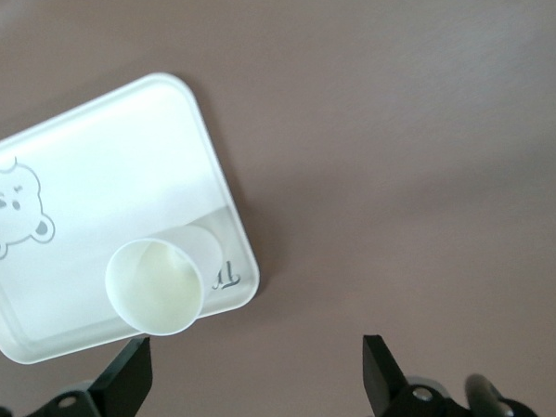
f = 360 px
Kindly provide the distance between the surface at [218, 395] and the surface at [44, 179]. Roughly is fine. Answer: 28 cm
How far from the camera would you say the seated cup near [160, 284] is? Roughly is fine. Answer: 32 cm
Any idea how far the surface at [69, 28] is from the seated cup near [160, 284]? Roughly is fine. Answer: 24 cm
the surface at [449, 149] vs the surface at [283, 304], which is further away Answer: the surface at [283, 304]
So which is further, the surface at [108, 392] or the surface at [69, 28]? Answer: the surface at [69, 28]
The surface at [108, 376] vs the surface at [44, 179]: is the first one farther from the camera? Reply YES or NO. Answer: NO
How far into the scene is the surface at [218, 395], counting from the camera? Roughly is fine. Answer: 37 cm
